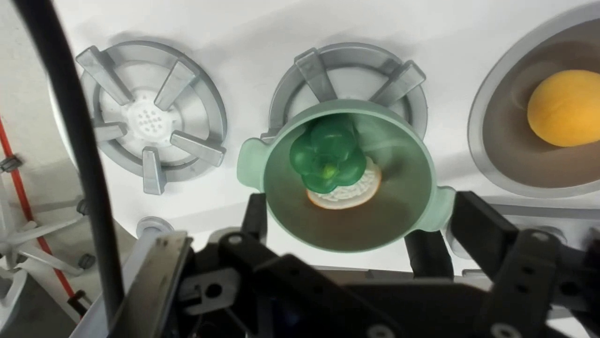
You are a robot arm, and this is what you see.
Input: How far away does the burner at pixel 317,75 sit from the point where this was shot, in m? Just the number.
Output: 0.253
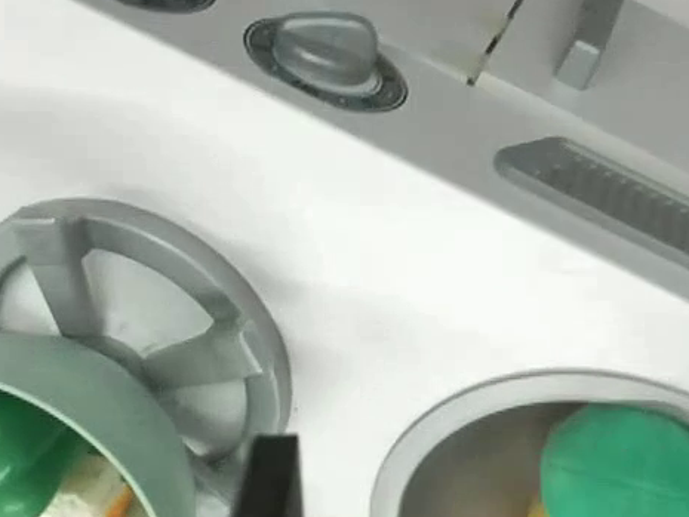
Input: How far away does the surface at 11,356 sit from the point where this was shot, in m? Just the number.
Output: 0.338
